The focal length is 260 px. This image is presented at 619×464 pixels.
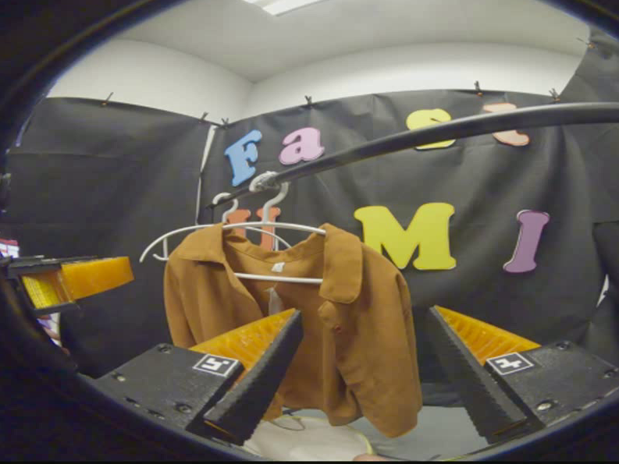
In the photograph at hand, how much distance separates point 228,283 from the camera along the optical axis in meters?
0.357

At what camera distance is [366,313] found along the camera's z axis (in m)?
0.292

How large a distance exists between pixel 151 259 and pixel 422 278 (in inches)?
42.67

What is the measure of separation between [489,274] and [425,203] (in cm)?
35.9

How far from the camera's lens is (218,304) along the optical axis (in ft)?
1.182

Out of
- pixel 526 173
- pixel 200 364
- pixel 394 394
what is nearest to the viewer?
pixel 200 364

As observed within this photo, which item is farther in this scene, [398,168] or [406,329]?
[398,168]

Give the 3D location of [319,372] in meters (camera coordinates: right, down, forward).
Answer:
(0.004, 0.256, 0.343)

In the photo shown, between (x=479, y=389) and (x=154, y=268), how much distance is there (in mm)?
1147

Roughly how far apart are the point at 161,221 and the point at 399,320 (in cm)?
108.9

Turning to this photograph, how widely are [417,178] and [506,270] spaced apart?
1.597ft

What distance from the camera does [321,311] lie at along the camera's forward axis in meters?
0.288

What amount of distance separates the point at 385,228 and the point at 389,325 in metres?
0.580

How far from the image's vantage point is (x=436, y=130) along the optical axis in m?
0.139

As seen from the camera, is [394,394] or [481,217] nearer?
[394,394]

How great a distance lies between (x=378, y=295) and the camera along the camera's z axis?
29.0 cm

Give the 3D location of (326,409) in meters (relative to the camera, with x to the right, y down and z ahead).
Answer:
(0.007, 0.334, 0.317)

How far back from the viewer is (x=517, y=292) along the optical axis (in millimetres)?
602

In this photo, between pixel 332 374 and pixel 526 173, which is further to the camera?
pixel 526 173

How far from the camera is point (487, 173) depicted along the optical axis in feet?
2.197

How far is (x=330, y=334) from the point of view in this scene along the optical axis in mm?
303

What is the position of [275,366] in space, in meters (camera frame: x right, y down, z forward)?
(-0.019, 0.069, 0.097)

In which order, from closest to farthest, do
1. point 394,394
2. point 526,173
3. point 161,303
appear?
1. point 394,394
2. point 526,173
3. point 161,303
